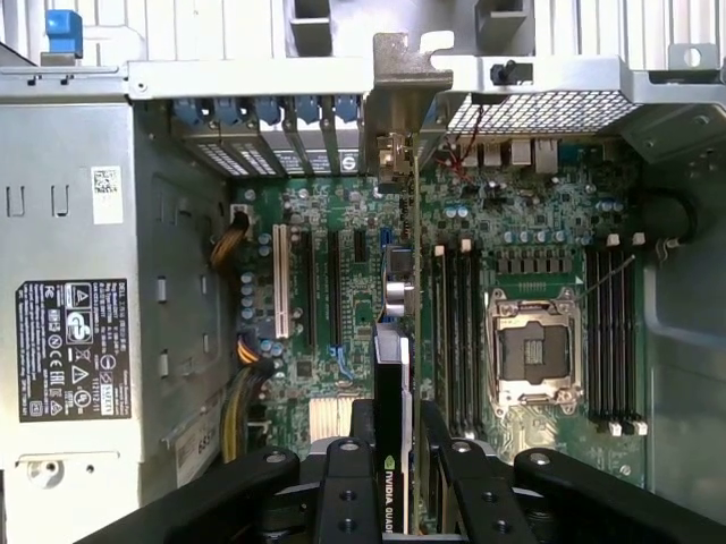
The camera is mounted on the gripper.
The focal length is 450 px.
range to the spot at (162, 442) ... 23 centimetres
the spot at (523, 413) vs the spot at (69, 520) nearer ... The spot at (69, 520)
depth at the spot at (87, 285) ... 20 centimetres
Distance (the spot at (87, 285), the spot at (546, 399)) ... 32 centimetres
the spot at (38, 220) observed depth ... 20 centimetres
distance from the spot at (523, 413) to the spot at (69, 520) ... 30 centimetres
